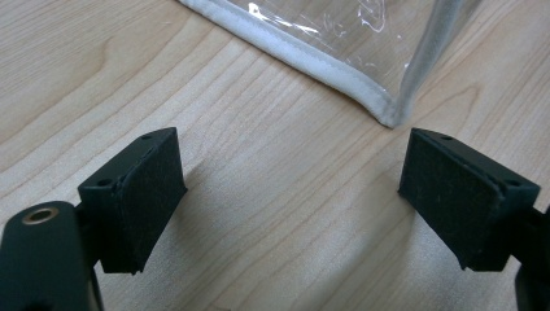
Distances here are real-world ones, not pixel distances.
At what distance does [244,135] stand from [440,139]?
0.07 meters

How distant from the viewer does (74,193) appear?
103 millimetres

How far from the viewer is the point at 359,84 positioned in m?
0.12

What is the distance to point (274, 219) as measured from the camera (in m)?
0.10

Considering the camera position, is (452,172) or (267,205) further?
(267,205)

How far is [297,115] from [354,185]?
0.04m

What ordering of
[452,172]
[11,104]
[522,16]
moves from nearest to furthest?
[452,172] < [11,104] < [522,16]

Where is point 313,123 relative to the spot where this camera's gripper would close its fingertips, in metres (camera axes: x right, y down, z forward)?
(0.011, -0.009, 0.009)

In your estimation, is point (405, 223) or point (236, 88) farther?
point (236, 88)

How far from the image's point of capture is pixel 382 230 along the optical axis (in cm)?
10.0

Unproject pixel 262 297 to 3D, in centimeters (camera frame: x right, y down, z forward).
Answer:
(-0.4, 4.6, 9.1)

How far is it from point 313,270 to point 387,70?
9.2cm

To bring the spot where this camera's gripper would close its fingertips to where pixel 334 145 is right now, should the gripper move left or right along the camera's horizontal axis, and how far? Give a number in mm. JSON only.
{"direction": "right", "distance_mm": 19}

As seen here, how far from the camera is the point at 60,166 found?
0.349ft

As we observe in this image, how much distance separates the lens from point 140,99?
0.389 feet

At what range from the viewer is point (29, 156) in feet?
0.35

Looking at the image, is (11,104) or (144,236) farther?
(11,104)

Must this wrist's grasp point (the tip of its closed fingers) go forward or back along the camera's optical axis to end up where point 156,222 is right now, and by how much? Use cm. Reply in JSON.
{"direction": "back", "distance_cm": 3.0}

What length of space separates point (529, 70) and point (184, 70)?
0.16 m

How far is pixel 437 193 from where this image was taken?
2.97 inches

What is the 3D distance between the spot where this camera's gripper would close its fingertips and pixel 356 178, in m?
0.03

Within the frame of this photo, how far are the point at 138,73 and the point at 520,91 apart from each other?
171 millimetres

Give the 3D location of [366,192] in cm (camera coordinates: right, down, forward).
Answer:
(3.4, 1.4, 10.6)

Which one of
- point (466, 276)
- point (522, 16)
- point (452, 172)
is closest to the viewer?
point (452, 172)

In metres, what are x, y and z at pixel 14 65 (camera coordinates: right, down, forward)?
(-0.115, -0.040, 0.123)

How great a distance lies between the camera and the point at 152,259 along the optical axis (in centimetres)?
9.5

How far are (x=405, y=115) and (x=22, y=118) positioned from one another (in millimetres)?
157
